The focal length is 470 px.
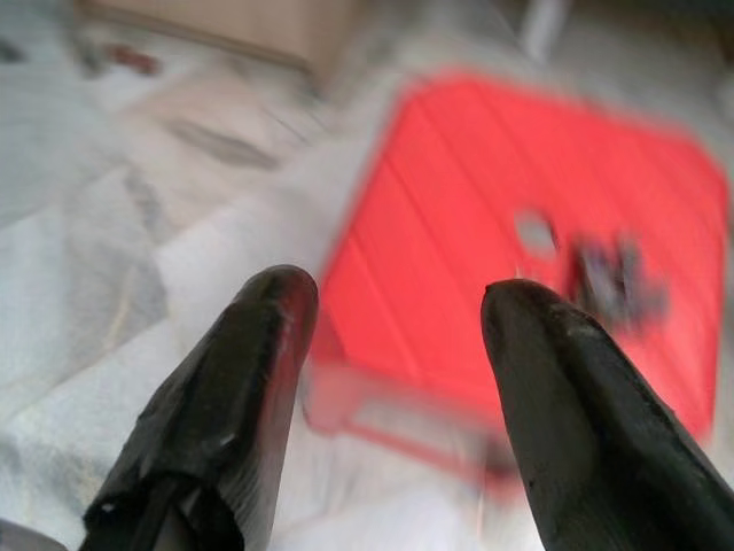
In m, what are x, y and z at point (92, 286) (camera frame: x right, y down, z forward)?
(-0.471, 0.028, 0.792)

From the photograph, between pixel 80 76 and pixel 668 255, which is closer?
pixel 668 255

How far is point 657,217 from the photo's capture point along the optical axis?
1.081ft

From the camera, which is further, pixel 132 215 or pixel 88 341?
pixel 132 215

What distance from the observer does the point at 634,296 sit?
29.1 centimetres

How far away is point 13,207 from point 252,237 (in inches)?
18.03

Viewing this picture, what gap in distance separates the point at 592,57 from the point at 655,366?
0.901 meters

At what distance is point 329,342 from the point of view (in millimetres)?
291

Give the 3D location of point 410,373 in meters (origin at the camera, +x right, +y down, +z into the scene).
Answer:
(0.028, 0.064, 0.283)

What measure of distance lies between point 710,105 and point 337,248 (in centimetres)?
98.5

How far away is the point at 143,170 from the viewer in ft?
2.859

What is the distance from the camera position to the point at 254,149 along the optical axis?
2.906 ft

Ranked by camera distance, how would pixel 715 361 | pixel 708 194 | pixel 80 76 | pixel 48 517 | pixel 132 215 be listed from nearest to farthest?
pixel 715 361 → pixel 708 194 → pixel 48 517 → pixel 132 215 → pixel 80 76

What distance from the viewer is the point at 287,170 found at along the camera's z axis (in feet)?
2.853

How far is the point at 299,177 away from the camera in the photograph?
0.865 m

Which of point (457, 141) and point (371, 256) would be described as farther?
point (457, 141)

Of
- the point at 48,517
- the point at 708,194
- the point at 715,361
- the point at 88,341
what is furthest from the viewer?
the point at 88,341

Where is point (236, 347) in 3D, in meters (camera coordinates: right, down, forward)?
(-0.018, 0.011, 0.066)

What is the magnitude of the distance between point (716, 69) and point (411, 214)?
1013 mm

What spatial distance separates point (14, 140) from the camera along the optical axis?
897 mm

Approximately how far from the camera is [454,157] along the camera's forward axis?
348 millimetres

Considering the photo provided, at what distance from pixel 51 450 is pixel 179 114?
0.632 m

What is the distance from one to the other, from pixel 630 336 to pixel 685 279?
0.063 m
